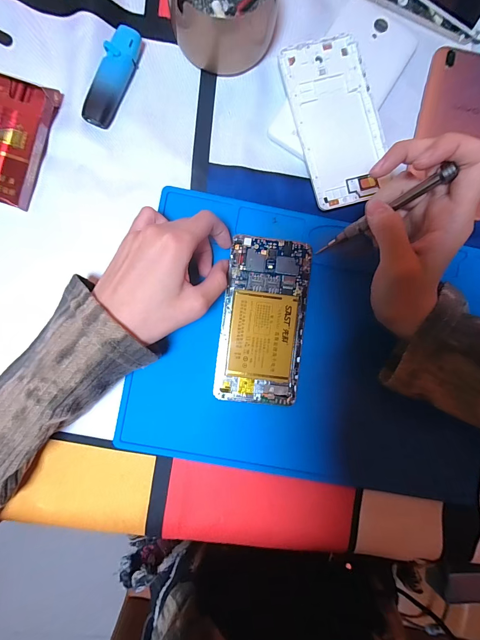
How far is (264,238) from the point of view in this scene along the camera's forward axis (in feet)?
0.858

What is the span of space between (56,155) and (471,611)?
0.998 m

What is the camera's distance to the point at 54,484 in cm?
25.6

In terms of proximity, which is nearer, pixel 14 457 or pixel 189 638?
pixel 14 457

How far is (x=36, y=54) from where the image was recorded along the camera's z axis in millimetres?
264

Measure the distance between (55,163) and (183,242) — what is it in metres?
0.160

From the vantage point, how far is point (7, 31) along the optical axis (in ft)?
0.861

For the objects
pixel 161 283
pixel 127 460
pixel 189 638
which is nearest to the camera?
pixel 161 283

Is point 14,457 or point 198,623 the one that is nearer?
point 14,457

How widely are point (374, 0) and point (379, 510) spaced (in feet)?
1.525

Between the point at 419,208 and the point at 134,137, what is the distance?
23.8cm

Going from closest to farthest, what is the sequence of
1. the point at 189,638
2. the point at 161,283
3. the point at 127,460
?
1. the point at 161,283
2. the point at 127,460
3. the point at 189,638

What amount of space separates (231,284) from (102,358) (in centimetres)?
11.8

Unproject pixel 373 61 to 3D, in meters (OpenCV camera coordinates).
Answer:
(0.118, -0.229, 0.274)

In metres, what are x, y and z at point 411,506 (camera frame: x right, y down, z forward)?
(0.156, 0.171, 0.277)

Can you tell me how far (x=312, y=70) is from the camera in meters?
0.268

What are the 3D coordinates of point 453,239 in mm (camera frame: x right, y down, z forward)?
(130, -49, 187)

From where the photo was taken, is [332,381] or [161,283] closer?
[161,283]

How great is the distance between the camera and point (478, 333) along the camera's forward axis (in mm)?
225

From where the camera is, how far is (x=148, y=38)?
27.3cm

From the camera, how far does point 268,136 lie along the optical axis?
0.896ft

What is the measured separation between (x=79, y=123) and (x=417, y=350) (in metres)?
0.338

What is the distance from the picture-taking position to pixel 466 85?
28.0 cm
